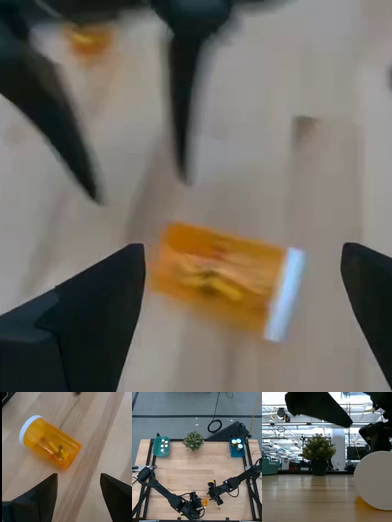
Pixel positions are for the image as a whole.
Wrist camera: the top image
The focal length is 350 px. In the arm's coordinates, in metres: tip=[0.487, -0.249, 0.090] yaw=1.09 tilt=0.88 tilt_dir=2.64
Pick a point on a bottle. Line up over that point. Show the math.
Bottle: pixel (217, 271)
Going straight down, the gripper lands at: (230, 319)
Offset right in the image ~ -0.008 m
Offset up in the image ~ 0.025 m
Image right, in the arm's axes = (cos(yaw), sin(yaw)) = (cos(1.09), sin(1.09)) = (0.462, 0.887)
Image up, in the arm's axes = (-sin(yaw), cos(yaw)) = (-0.887, 0.462)
Move = offset right * image right + offset up * image up = -0.008 * (0.462, 0.887) + 0.025 * (-0.887, 0.462) = (-0.026, 0.004) m
Goal = tip + move = (0.487, -0.249) + (-0.026, 0.004) = (0.461, -0.245) m
Length of the move = sqrt((-0.026)**2 + 0.004**2) = 0.026 m
Lined up already (within 0.02 m)? 0.026 >= 0.02, so no
